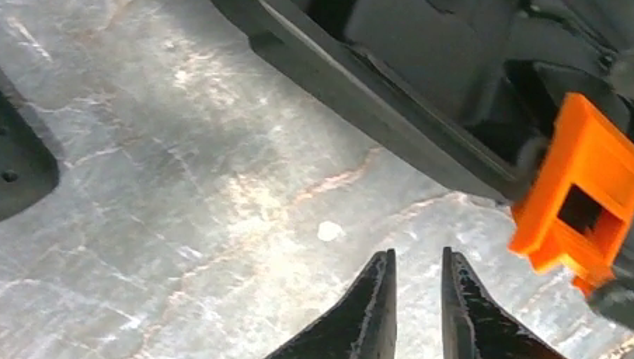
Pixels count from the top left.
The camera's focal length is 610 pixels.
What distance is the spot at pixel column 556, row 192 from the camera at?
15.0 centimetres.
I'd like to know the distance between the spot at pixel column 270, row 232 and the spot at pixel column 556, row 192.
9.3 centimetres.
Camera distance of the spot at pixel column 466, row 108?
16.2 centimetres.
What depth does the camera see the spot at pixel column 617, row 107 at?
21.0 centimetres.
